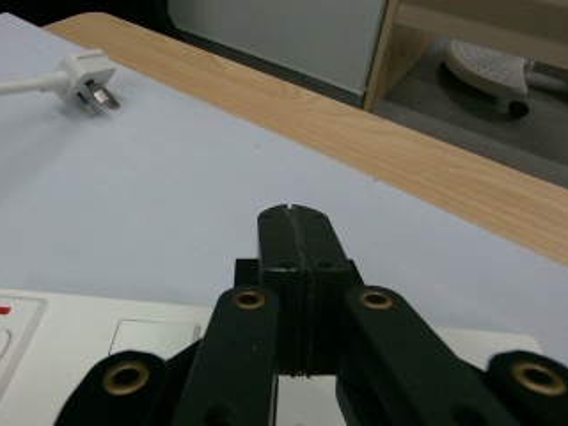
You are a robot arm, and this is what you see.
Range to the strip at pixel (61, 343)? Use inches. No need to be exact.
Around 5 inches.
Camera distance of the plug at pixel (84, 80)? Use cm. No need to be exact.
25 centimeters from the camera.
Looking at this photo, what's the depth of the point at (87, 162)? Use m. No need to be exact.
About 0.23 meters from the camera.
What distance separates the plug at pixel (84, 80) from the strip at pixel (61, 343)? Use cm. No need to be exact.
I'd say 19 centimeters.
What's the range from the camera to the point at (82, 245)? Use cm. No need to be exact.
19 centimeters from the camera.
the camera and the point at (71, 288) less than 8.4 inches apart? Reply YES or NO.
YES.
